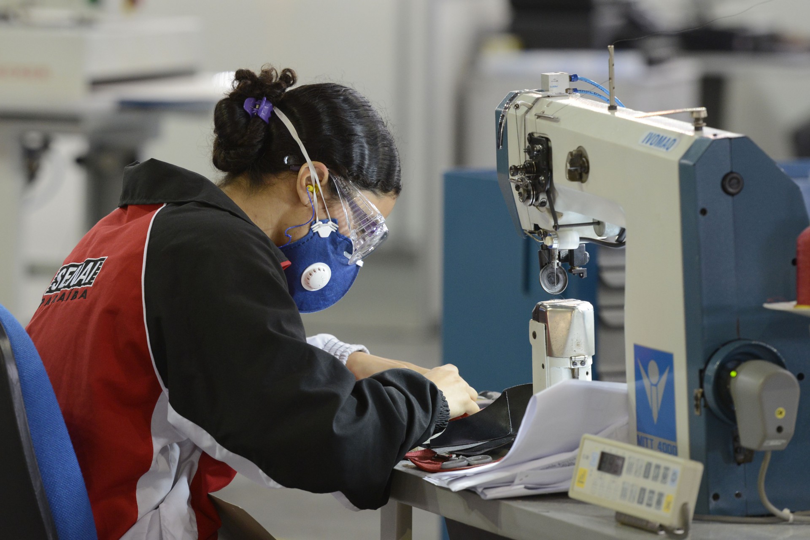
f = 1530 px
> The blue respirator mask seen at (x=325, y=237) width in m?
0.12m
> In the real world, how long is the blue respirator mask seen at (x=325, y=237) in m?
0.22m
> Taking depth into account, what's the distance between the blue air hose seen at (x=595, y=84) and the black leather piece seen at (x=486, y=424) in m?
0.38m
